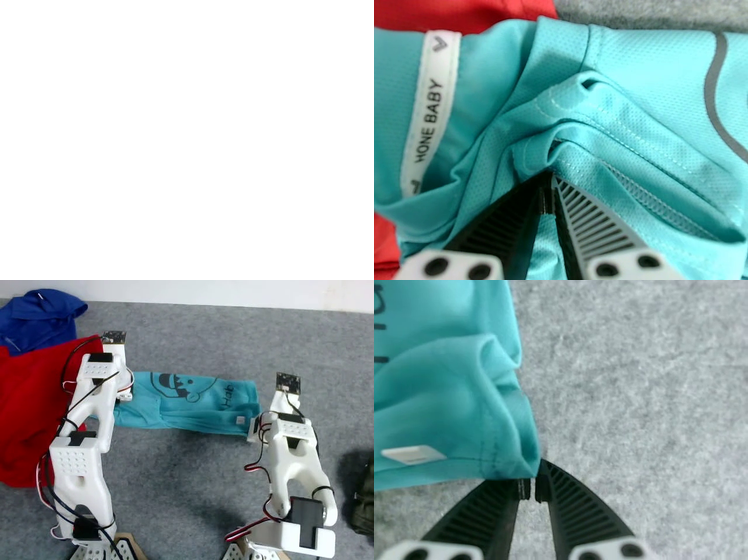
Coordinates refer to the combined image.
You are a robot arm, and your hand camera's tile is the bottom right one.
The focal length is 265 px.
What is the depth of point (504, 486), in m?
0.109
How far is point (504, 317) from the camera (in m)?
0.119
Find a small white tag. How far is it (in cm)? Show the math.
Location: (412, 454)
Endpoints: (388, 458), (440, 452)
Size in pixels = √((440 - 388)² + (458 - 452)²) = 52 px
Real size ≈ 2.5 cm
Depth = focal length × real size / size in pixels = 265 × 2.5 / 52 = 12.7 cm
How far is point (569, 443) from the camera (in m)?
0.135
